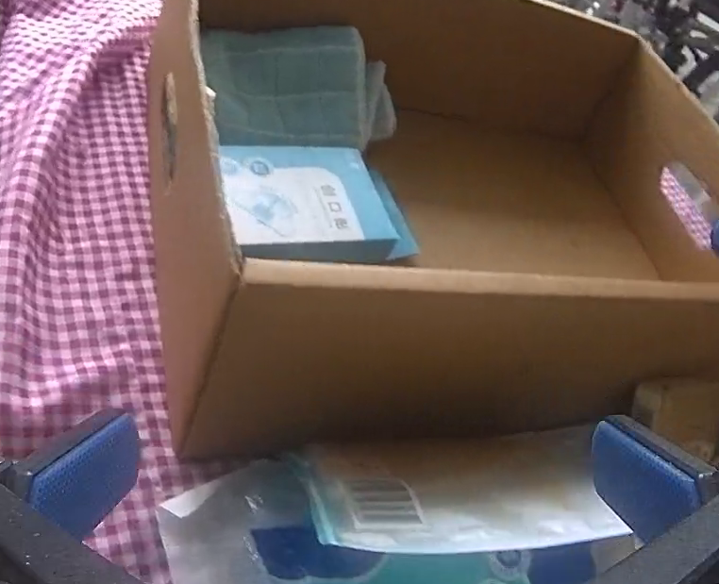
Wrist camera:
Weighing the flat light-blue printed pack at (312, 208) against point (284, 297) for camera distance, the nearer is point (284, 297).
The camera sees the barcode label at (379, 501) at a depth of 22.7 cm.
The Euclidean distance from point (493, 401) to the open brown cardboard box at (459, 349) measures 5.5 cm.
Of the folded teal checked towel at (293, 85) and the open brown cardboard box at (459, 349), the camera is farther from the folded teal checked towel.
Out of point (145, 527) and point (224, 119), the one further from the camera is point (224, 119).
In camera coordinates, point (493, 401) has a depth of 30.6 cm.
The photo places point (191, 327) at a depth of 25.3 cm.
